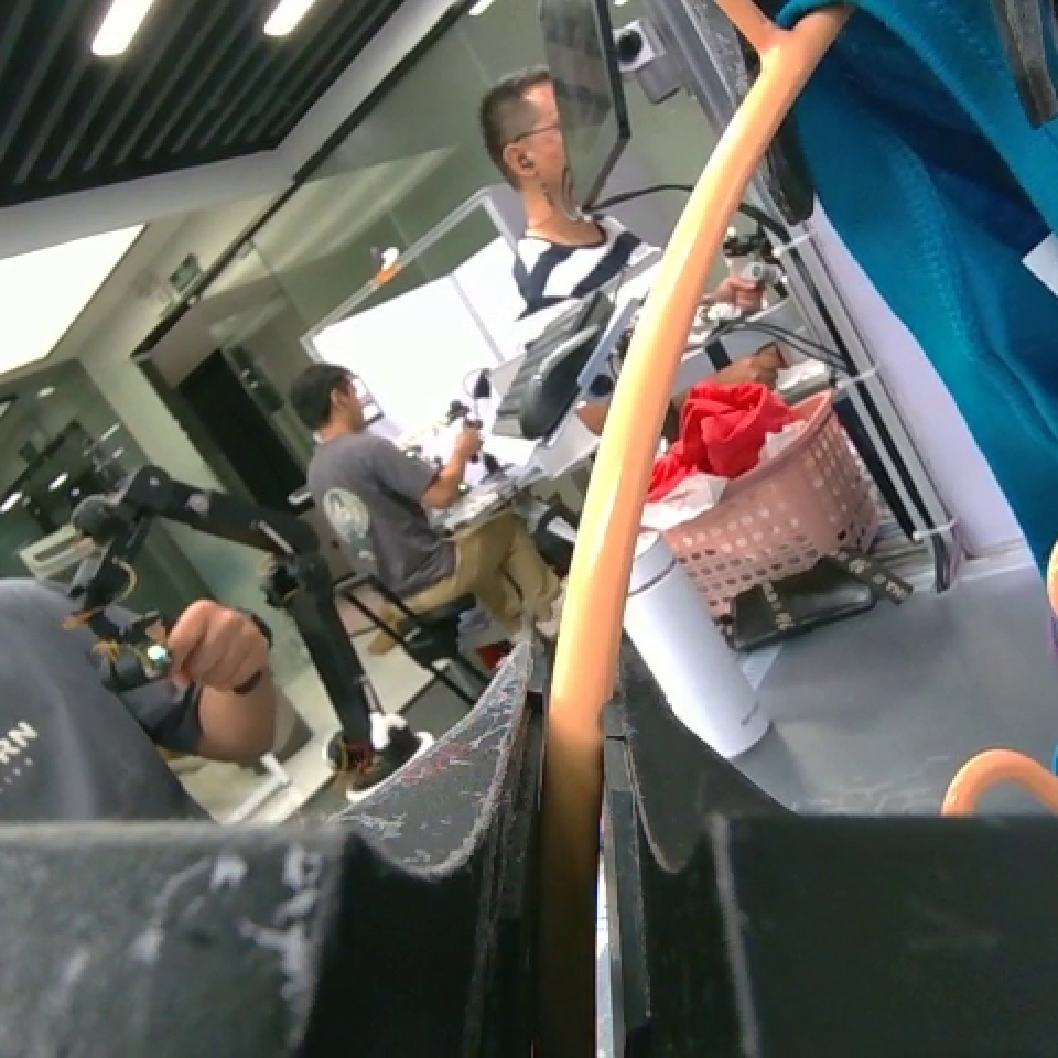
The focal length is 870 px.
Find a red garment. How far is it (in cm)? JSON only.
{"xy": [728, 419], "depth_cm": 95.5}
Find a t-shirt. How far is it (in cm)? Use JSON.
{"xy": [366, 483], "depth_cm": 278.2}
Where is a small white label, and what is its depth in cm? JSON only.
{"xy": [1052, 263], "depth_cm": 17.2}
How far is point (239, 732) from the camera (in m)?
0.91
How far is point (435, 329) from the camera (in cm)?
413.7
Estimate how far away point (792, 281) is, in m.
0.80
